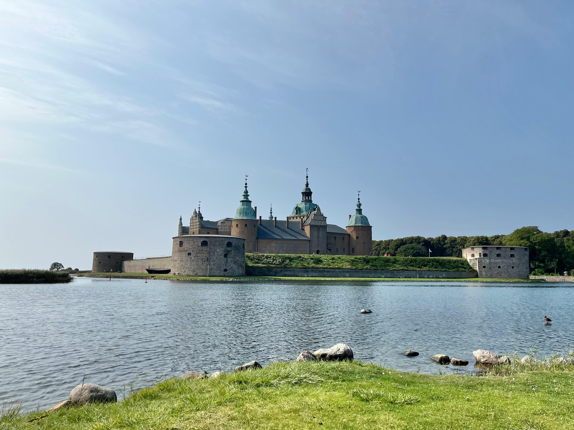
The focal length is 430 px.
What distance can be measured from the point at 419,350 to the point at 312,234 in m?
63.2

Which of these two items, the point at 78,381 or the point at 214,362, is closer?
the point at 78,381

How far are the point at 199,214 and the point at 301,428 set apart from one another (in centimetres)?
7165

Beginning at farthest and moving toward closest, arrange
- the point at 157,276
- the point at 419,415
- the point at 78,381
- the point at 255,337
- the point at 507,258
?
1. the point at 507,258
2. the point at 157,276
3. the point at 255,337
4. the point at 78,381
5. the point at 419,415

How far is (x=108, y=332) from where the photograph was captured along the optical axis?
1536cm

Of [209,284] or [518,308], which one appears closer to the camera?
[518,308]

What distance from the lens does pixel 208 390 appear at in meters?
7.16

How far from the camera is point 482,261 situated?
6788 cm

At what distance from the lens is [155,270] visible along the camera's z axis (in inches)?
2463

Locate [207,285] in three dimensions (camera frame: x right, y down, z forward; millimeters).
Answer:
(-7650, 6839, 41781)

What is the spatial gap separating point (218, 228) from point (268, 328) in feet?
196

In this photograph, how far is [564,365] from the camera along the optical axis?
33.0ft

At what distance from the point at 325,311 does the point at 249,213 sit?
170 feet

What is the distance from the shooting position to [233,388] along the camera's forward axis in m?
6.93

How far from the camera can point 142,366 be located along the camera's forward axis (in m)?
10.5

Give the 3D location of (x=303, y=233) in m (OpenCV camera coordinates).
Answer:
(3.01, 3.39, 77.25)

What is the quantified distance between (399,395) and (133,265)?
218 ft

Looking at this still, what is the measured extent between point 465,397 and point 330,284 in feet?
129

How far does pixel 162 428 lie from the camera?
542 cm

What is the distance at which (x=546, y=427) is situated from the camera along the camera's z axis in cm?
542

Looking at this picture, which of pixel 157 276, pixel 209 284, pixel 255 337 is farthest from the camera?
pixel 157 276

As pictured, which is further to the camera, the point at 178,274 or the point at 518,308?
the point at 178,274

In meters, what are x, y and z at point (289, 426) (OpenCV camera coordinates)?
(0.03, 2.65, 5.43)
